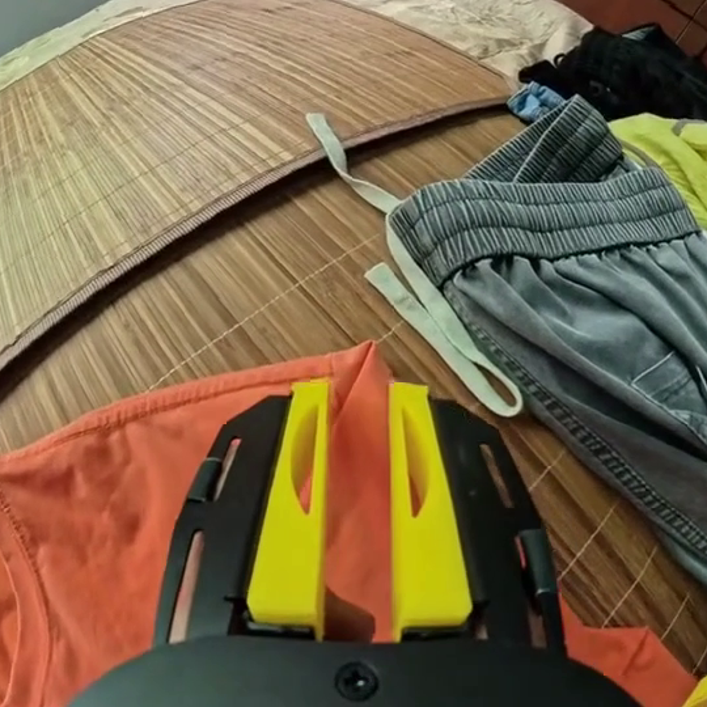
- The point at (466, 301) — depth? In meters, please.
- The camera is separated from the point at (466, 301) by 0.198 m.
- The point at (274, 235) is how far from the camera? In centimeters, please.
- The range from the camera to the point at (274, 235) is 24.2 cm.
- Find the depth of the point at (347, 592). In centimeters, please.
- The point at (347, 592) sits 15.4 cm from the camera.
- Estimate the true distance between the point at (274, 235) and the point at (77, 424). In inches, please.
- The 3D distance between the point at (274, 235) and the point at (77, 424) comes to 6.7 in.
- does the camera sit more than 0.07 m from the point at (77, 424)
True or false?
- True.
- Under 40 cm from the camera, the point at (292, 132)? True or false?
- True.
